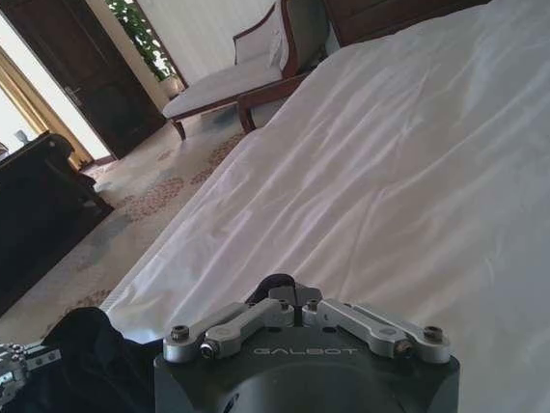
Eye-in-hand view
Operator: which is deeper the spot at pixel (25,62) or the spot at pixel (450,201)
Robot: spot at pixel (25,62)
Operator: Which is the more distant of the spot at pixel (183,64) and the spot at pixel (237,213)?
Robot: spot at pixel (183,64)
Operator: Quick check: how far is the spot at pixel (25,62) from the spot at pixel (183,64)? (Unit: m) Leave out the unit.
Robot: 1.76
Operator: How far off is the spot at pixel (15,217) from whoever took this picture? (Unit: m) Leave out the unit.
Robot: 2.78
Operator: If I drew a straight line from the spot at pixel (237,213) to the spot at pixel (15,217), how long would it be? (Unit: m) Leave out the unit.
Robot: 2.71
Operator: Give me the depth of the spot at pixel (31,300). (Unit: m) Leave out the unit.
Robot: 2.59
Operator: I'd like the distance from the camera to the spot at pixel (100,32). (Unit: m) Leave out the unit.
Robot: 4.50
